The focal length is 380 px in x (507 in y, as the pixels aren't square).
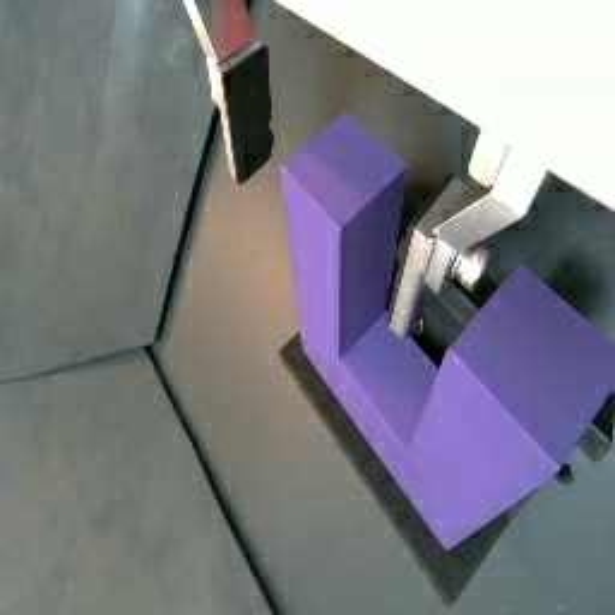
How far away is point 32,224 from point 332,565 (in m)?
0.321

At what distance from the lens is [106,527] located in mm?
316

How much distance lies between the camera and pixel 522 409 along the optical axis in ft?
0.280

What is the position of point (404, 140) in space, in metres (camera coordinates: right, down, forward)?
(0.054, -0.065, 0.194)

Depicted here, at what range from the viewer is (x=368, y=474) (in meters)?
0.179

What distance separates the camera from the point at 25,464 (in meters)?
0.349

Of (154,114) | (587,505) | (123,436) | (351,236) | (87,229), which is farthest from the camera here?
(123,436)

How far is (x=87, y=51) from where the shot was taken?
26.9 centimetres

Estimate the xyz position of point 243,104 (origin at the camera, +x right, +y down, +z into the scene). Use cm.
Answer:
(-2.2, -6.0, 14.8)

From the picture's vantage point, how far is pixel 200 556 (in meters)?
0.297

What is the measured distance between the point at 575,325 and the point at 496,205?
3.2 centimetres

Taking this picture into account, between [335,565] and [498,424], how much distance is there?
7.39 inches

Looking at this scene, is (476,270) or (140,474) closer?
(476,270)

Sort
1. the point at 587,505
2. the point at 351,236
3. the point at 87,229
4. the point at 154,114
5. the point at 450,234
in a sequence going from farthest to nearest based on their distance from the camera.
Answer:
1. the point at 87,229
2. the point at 154,114
3. the point at 587,505
4. the point at 351,236
5. the point at 450,234

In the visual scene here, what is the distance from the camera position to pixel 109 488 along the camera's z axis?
32.9 centimetres

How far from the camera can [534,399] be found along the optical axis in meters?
0.086

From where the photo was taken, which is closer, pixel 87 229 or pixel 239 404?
pixel 239 404

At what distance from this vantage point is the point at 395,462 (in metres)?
0.164

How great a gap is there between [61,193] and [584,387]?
1.173ft

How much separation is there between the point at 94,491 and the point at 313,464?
212 mm

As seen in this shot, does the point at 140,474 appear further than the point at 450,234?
Yes

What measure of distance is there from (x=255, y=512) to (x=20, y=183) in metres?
0.280

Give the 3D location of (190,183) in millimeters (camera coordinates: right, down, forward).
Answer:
(-88, -74, 301)
